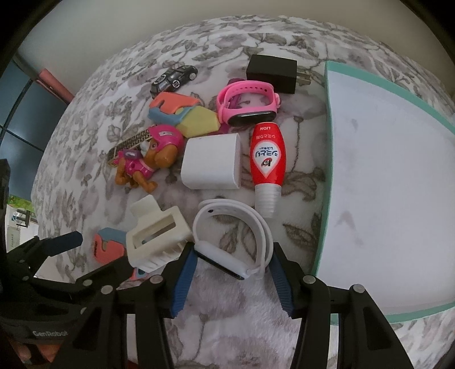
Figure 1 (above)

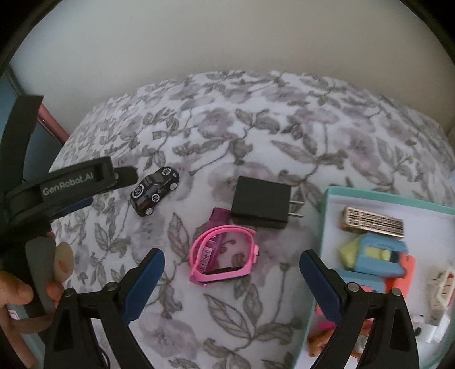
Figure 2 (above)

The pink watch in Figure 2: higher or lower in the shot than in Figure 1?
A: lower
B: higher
A
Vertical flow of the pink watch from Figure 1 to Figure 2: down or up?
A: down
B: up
A
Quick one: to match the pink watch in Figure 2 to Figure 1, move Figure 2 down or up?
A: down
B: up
B
